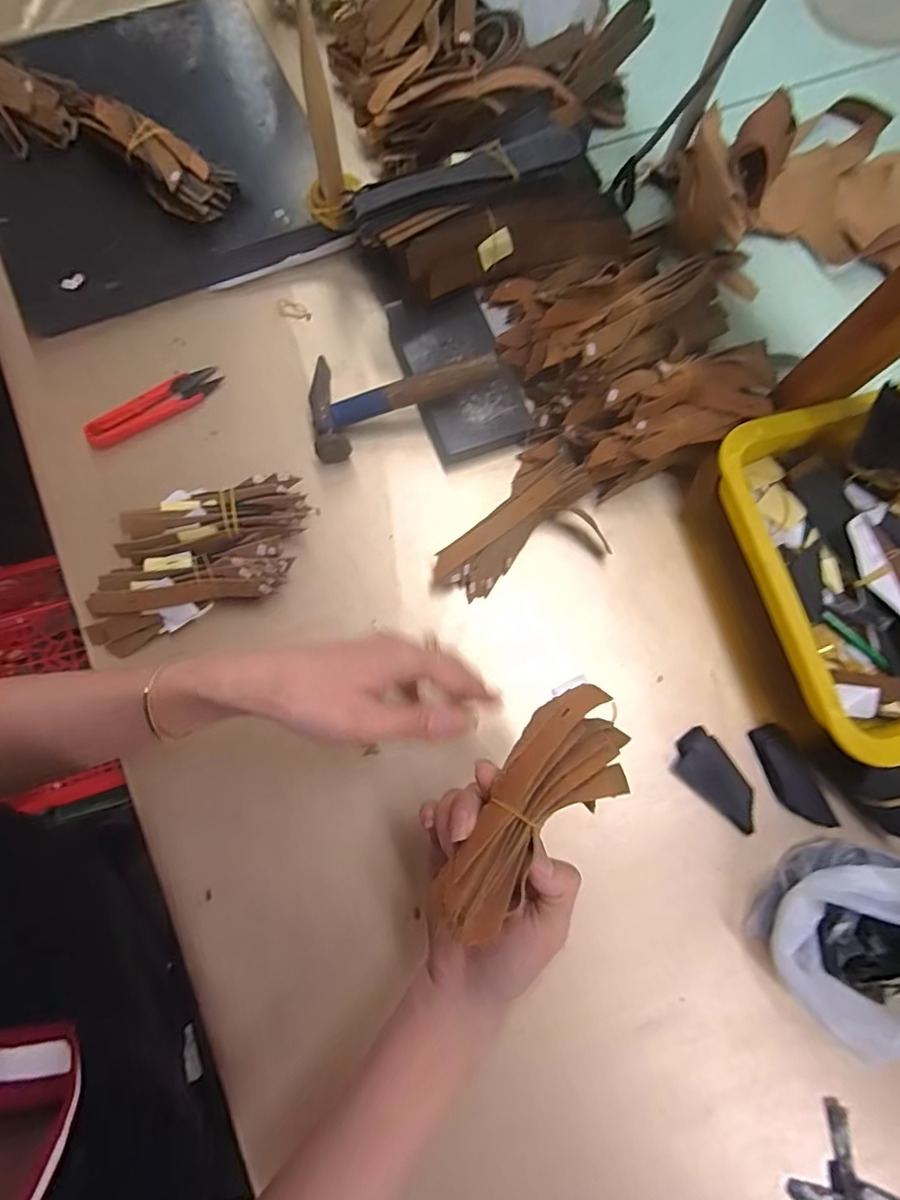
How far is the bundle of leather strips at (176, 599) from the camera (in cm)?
41.2
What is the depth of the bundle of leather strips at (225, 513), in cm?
43.0
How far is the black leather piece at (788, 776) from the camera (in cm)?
40.5
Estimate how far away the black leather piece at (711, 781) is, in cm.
41.2
